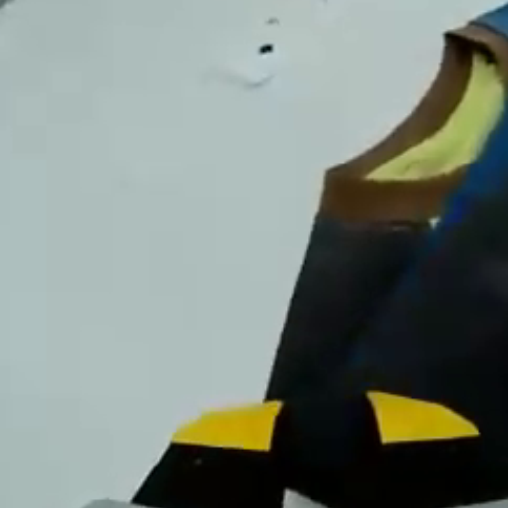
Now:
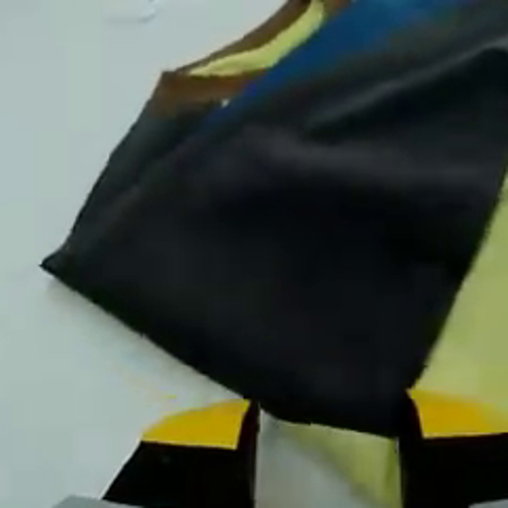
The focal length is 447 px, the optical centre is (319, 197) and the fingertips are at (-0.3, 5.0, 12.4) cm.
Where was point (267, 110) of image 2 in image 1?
[489, 234]
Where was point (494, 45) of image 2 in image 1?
out of view
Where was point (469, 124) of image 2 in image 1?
out of view
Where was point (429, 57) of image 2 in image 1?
out of view
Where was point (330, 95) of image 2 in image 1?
out of view
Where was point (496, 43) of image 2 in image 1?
out of view
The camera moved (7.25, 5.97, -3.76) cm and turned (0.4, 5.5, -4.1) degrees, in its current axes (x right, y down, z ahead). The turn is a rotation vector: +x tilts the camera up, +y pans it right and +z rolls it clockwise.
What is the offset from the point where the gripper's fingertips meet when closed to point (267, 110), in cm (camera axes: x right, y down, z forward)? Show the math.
Same point in image 1: (489, 234)
Lens distortion: small
Corrected for the turn = (489, 234) rotated by (-0.4, -5.5, 4.1) degrees = (439, 246)
Parallax in x = 439 - 267 = 172 px
Pixels from centre = 439 - 319 = 120 px
Depth = (focal length * move right - pixels from centre * move ahead) / parallax = (447 * 7.25 - 120 * (-3.76)) / 172 = (3240.75 - (-451.2)) / 172 = 3691.95 / 172 = 21.5 cm
Right of the camera = (x - centre x) * depth / focal length = (267 - 319) * 21.5 / 447 = -2.5 cm
Down from the camera = (y - centre y) * depth / focal length = (110 - 197) * 21.5 / 447 = -4.2 cm
From the fingertips = (right, down, depth) - fingertips = (-2.5, -4.2, 21.5) - (-0.3, 5.0, 12.4) = (-2.2, -9.2, 9.1) cm
Would closing now pinch that exact spot? no
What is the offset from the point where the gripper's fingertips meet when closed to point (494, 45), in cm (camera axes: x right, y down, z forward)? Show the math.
Same point in image 1: out of view, so can't triangulate
Estimated depth ≈ 22.1 cm
Right of the camera ≈ 9.6 cm
Down from the camera ≈ -8.3 cm
From the fingertips = (right, down, depth) - fingertips = (9.6, -8.3, 22.1) - (-0.3, 5.0, 12.4) = (9.9, -13.3, 9.7) cm
Would closing now pinch that exact spot? no
